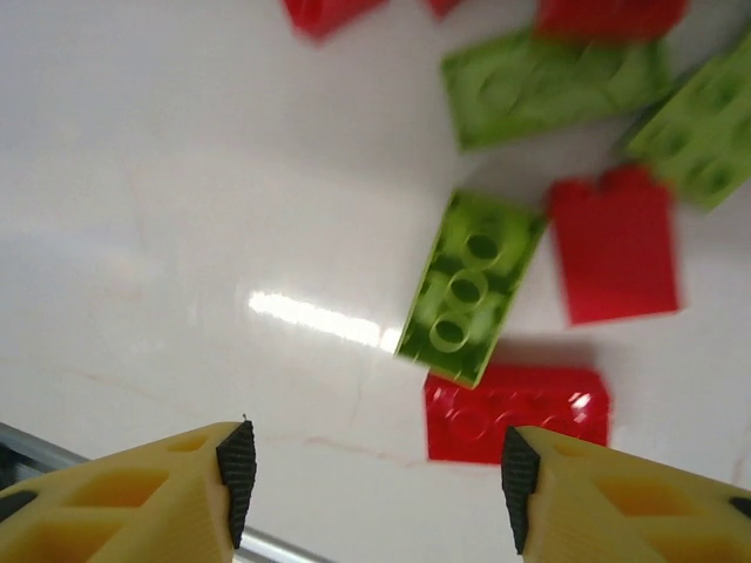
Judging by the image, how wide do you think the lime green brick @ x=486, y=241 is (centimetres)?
~3.0 centimetres
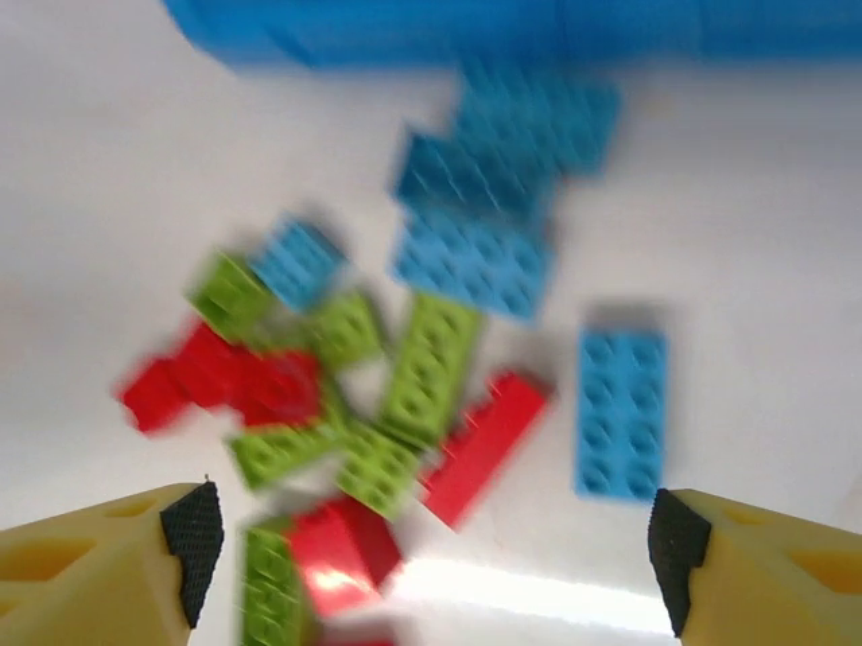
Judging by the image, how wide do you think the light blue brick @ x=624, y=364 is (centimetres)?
~3.0 centimetres
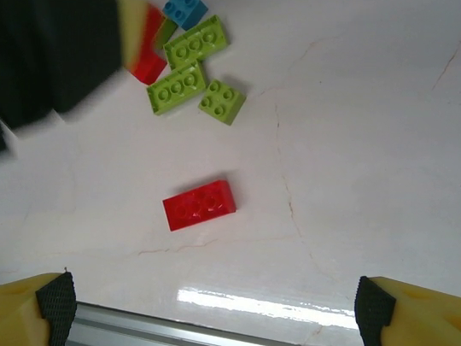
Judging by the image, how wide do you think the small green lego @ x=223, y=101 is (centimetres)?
~3.5 centimetres
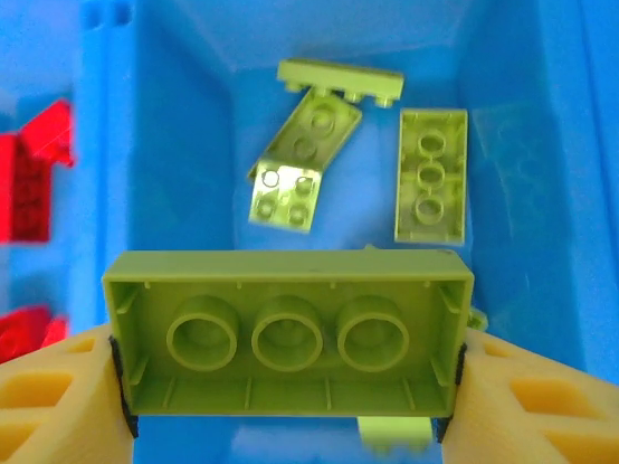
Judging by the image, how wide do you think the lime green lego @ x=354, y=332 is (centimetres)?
~3.2 centimetres
